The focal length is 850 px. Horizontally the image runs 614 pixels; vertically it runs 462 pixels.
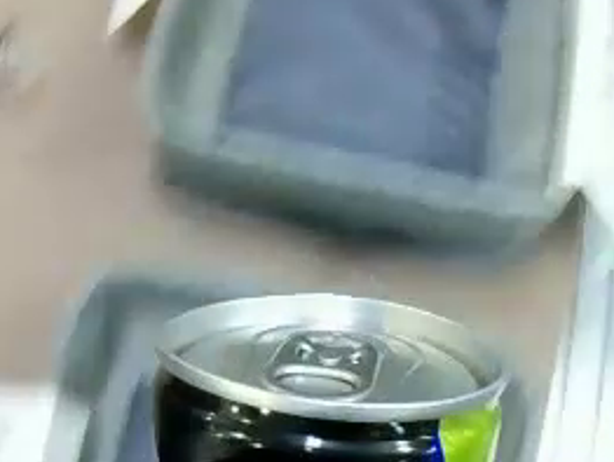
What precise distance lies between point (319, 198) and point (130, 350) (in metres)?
0.128

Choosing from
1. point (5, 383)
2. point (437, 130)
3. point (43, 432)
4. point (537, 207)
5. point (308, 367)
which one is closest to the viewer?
point (308, 367)

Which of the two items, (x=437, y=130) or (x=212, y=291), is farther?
(x=437, y=130)

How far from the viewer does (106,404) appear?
1.425 feet

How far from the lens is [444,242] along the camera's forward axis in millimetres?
453

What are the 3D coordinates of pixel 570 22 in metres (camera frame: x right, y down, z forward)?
(0.149, -0.120, 0.458)

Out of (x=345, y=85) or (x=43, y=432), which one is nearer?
(x=43, y=432)

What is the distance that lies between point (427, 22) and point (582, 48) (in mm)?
130

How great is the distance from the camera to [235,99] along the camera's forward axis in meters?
0.509

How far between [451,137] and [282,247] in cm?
12.4

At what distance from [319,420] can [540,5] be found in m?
0.469

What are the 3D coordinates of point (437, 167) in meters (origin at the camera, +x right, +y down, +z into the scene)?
(0.077, -0.039, 0.503)

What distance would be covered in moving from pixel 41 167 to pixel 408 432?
16.93 inches

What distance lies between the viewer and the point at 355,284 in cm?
48.4

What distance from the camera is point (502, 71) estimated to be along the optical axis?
0.525 metres

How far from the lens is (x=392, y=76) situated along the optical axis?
0.523 m

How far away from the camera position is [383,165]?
19.69 inches

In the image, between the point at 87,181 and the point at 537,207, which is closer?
the point at 537,207

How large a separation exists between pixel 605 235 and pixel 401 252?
0.852 feet

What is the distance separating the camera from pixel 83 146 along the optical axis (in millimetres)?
502

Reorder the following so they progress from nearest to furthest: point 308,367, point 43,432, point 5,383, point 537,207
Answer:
1. point 308,367
2. point 43,432
3. point 537,207
4. point 5,383

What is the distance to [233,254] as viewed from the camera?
0.484 meters

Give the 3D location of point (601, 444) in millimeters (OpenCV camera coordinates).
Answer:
(226, 156, 606)
